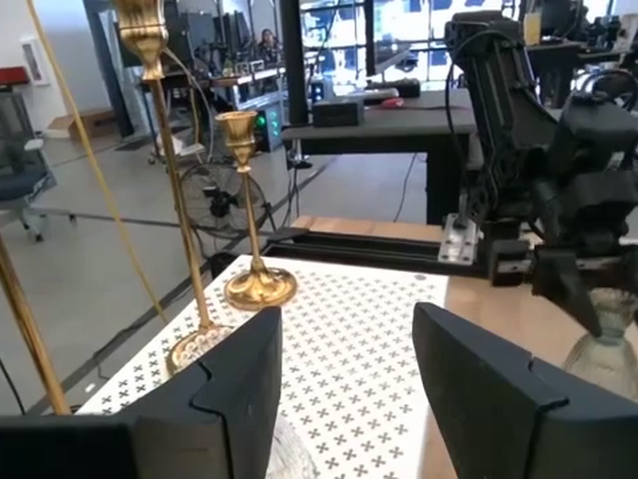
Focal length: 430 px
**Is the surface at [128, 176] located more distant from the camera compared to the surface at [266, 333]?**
yes

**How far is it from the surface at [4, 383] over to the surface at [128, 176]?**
about 291 centimeters

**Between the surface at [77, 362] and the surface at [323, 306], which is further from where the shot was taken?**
the surface at [77, 362]

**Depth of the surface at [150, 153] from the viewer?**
about 501 centimeters

